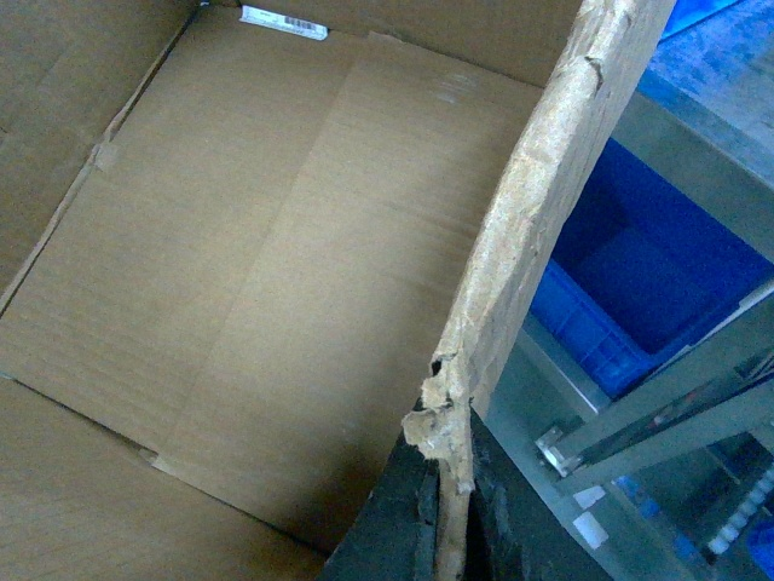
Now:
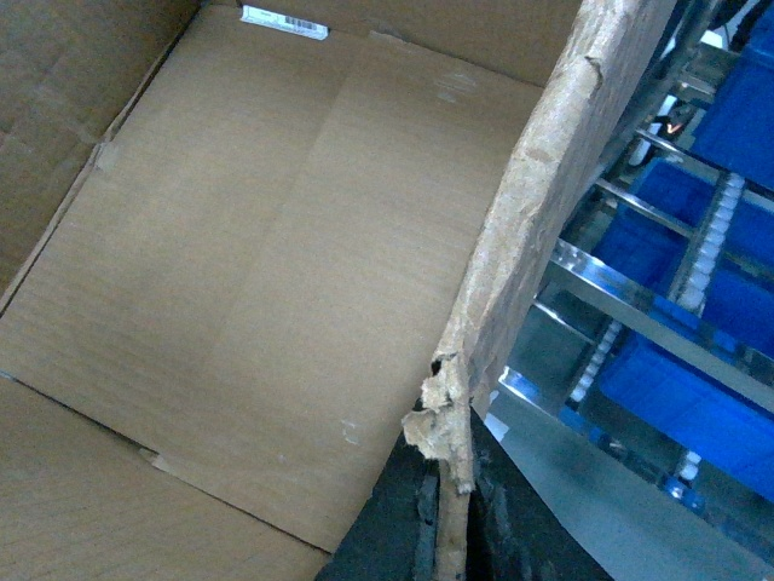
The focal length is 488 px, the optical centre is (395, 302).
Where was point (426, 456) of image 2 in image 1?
on the gripper
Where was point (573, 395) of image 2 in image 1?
[710, 547]
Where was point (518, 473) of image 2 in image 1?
on the gripper
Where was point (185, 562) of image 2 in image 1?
out of view
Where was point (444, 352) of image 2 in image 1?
moved
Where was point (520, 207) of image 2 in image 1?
moved
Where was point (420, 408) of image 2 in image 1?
on the gripper
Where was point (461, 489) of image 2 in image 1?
on the gripper
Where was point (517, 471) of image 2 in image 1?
on the gripper
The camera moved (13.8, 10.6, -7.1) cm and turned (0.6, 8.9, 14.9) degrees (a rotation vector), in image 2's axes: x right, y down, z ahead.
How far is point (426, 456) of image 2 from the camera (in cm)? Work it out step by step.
Same point in image 1: it moves with the camera, so can't triangulate
Estimated depth ≈ 7.6 cm
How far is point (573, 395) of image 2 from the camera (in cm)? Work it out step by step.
Same point in image 1: (710, 547)
Lens distortion: small
Without the rotation = (710, 547) rotated by (-0.6, -8.9, -14.9) degrees = (660, 459)
Shift in x = 660 - 573 = 87 px
Pixels from centre = 660 - 395 = 265 px
Depth = (focal length × move right - pixels from centre × move ahead) / shift = (488 × 13.8 - 265 × (-7.1)) / 87 = (6734.4 - (-1881.5)) / 87 = 8615.9 / 87 = 99.0 cm
